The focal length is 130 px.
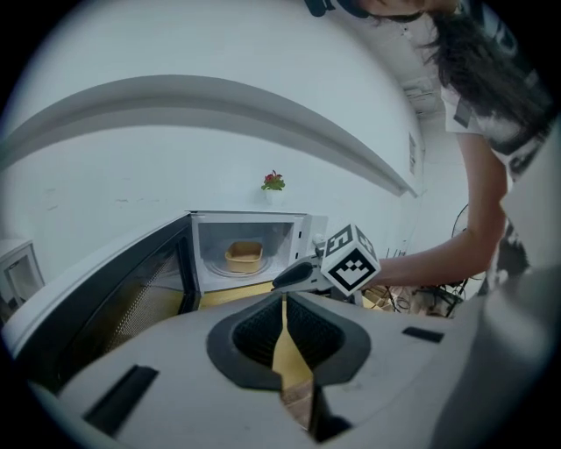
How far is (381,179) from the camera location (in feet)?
3.864

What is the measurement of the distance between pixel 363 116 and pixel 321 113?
45.5cm

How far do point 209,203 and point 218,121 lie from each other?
396mm

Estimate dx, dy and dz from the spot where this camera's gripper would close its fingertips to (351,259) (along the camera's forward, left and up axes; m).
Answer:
(0.049, -0.084, 0.008)

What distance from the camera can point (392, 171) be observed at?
104.5 centimetres

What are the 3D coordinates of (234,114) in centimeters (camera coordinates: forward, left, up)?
(51.5, 23.3, 53.9)

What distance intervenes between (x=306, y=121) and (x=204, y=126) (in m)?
0.525

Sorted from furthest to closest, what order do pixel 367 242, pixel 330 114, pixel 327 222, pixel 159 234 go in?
pixel 330 114, pixel 327 222, pixel 367 242, pixel 159 234

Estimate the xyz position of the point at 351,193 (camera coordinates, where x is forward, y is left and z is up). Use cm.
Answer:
(98.5, -56.6, 25.4)

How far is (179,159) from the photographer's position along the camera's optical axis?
1.525ft

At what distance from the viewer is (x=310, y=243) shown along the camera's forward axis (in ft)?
1.462

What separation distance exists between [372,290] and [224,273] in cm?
174.2

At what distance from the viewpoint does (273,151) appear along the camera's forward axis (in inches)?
25.34

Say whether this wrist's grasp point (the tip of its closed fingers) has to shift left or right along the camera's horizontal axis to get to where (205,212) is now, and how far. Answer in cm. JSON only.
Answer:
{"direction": "left", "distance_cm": 19.1}

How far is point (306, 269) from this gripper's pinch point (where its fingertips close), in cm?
16.1

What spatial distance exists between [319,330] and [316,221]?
0.386 metres

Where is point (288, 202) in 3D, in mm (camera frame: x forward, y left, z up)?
(751, -39, 129)

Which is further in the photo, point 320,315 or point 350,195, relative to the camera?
point 350,195

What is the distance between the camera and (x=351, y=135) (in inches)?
26.31

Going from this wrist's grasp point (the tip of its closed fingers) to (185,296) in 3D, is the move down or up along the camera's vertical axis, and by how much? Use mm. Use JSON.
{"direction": "down", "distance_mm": 109}

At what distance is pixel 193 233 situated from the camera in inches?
10.98

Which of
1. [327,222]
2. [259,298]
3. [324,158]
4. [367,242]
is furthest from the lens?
[324,158]

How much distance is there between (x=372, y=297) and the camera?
1.315 m

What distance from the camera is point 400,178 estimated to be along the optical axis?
3.782 ft

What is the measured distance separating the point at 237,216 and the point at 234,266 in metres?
0.165

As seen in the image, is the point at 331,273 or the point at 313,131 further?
the point at 313,131

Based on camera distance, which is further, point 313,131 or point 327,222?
point 313,131
